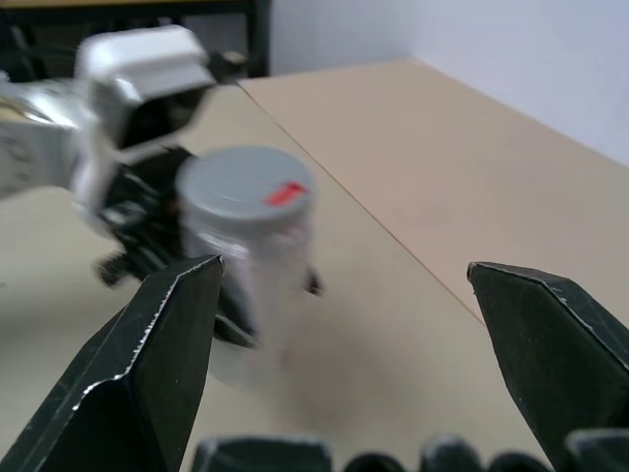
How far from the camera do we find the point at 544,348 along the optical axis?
0.074m

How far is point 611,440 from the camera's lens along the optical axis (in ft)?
0.163

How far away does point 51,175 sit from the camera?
0.718ft

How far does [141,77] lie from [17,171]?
118mm

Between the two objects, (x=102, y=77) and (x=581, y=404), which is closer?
(x=581, y=404)

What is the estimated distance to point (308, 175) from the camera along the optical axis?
16.1 cm

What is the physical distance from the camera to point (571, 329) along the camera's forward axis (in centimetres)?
6.7

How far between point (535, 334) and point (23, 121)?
241 millimetres

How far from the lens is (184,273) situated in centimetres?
7.9

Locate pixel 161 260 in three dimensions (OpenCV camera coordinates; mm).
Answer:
(-72, 12, 191)

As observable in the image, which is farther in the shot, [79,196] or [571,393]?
[79,196]

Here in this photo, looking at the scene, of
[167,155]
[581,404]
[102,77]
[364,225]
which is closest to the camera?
[581,404]

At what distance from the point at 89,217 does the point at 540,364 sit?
20.2 cm

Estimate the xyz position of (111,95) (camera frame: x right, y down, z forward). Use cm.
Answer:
(-7.5, -5.2, 14.9)

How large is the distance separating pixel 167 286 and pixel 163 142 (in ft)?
0.450

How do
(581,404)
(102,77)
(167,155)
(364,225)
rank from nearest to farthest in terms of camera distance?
1. (581,404)
2. (102,77)
3. (167,155)
4. (364,225)

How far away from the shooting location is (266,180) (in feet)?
0.509

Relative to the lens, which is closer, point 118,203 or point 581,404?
point 581,404

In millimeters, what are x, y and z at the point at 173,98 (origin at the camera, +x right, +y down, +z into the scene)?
(-57, -55, 161)

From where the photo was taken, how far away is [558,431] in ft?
0.232

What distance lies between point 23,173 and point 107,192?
0.210ft

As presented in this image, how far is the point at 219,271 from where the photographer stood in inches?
3.98
